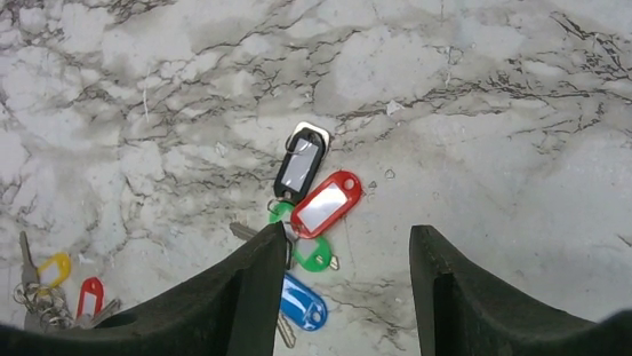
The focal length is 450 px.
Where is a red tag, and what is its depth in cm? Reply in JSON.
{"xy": [336, 196], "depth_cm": 25.9}
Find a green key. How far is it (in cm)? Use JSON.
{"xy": [313, 254], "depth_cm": 26.4}
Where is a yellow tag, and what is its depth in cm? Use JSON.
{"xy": [54, 271], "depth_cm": 36.2}
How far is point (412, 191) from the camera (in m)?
0.245
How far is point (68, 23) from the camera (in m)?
0.366
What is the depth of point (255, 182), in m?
0.286
